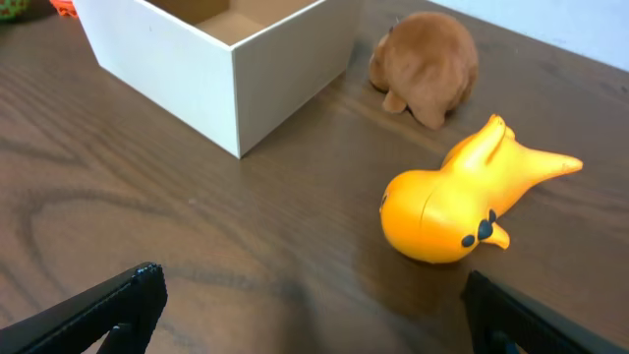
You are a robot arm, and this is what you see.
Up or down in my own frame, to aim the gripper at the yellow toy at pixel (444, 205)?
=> down
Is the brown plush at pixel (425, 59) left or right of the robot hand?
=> right
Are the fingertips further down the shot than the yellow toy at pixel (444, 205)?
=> yes
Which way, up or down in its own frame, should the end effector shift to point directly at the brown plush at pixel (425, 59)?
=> up
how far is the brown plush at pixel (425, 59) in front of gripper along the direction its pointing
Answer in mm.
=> 230 mm
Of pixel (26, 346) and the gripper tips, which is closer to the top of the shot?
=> the gripper tips
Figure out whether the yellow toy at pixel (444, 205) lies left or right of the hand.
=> right
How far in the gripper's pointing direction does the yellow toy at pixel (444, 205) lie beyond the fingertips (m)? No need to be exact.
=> 0.09 m
